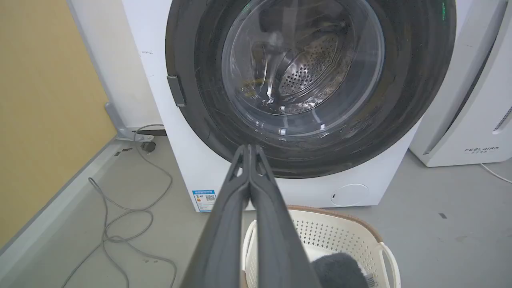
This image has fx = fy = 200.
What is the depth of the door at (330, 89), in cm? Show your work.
Real size ≈ 48.5 cm
Edge pixels: (171, 89), (438, 89)
Apparent size = 438 - 171 = 267 px
Distance from the camera = focal length * real size / apparent size = 200 * 48.5 / 267 = 36.3 cm
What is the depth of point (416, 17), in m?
0.287
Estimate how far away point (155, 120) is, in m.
1.080
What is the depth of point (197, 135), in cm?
44.4
